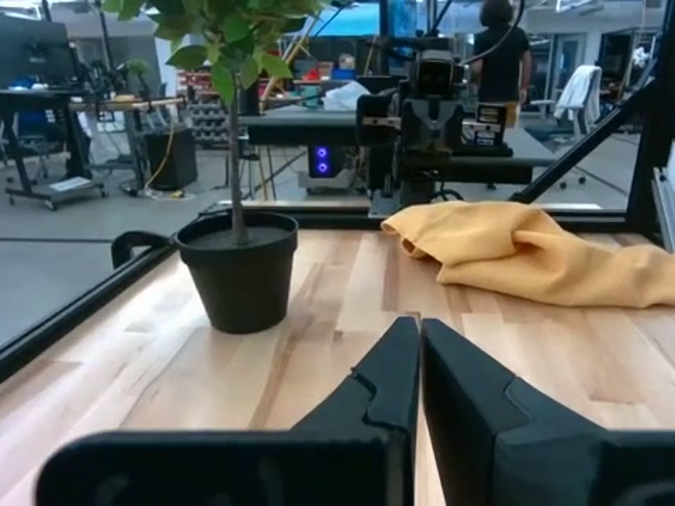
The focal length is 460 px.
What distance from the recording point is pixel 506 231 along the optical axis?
23.93 inches

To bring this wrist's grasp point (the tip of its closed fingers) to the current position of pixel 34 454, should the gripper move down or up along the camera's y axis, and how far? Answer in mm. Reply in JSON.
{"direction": "down", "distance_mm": 135}

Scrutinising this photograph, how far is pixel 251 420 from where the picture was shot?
389 mm

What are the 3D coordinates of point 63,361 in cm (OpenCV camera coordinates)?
(-27.1, 10.9, 47.5)

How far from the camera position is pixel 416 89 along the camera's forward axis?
0.600 m

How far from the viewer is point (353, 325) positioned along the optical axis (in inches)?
20.21

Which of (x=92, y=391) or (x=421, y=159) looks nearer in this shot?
(x=92, y=391)

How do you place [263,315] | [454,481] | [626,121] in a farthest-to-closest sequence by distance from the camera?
[626,121] > [263,315] > [454,481]

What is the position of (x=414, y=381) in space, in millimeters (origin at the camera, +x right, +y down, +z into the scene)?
(12, 20, 71)

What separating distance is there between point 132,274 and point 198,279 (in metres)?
0.195

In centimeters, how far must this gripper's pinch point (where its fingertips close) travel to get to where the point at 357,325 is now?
40.9

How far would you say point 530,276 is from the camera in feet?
1.857

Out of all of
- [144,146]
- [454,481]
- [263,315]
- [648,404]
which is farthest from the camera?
[144,146]

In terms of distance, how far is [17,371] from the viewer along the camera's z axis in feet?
1.522

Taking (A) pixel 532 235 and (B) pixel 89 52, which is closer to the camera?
(A) pixel 532 235

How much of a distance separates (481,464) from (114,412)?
417 mm

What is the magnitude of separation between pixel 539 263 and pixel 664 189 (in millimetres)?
334

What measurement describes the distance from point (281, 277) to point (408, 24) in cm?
76.7

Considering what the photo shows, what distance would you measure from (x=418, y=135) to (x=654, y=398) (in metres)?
0.380

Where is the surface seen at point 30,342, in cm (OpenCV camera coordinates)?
(-30.9, 9.1, 48.4)

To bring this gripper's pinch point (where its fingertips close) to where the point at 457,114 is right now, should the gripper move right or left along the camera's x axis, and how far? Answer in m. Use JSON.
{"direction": "right", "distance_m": 0.131}

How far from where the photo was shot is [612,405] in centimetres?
37.8

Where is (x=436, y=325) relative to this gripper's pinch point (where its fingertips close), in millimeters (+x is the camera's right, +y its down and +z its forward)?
(2, -4, -10)

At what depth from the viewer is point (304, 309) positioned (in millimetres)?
555

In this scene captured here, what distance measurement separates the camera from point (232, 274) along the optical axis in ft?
1.574

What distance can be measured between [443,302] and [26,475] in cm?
42.7
